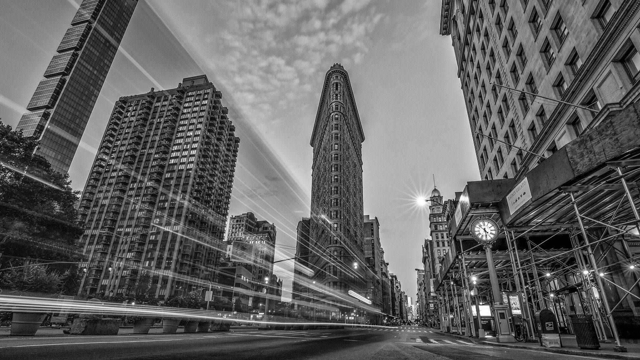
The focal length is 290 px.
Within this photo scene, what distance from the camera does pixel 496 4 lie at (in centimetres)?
2983

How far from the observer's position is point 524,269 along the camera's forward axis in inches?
981

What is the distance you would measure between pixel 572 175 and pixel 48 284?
97.0ft

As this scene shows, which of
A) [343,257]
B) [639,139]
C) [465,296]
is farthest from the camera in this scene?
[343,257]

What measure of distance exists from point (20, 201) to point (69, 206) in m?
6.02

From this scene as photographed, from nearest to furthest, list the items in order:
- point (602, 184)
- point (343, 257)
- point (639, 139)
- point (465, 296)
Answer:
1. point (639, 139)
2. point (602, 184)
3. point (465, 296)
4. point (343, 257)

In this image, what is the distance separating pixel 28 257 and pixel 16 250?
1.25 meters

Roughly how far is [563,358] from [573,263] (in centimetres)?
2118

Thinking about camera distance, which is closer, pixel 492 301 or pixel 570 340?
pixel 570 340

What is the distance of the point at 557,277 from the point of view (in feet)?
61.2

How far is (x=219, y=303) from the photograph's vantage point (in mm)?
73375

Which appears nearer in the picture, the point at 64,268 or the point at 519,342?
the point at 519,342

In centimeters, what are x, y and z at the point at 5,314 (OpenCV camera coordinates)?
(-1840, 785, 1708)

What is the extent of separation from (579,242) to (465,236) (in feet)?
25.1

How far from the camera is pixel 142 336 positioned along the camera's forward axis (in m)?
12.7

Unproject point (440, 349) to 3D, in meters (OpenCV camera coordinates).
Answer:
(4.38, 6.16, 10.62)

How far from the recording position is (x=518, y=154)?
28109 mm

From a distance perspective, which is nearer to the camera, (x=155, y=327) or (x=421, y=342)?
(x=421, y=342)

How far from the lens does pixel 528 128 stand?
2555 cm

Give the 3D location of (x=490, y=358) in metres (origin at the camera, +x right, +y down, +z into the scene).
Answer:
(4.38, 4.57, 7.49)

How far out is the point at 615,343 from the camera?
31.6 ft

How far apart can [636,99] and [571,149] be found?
7.05 metres

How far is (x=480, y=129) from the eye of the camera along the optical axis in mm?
38656
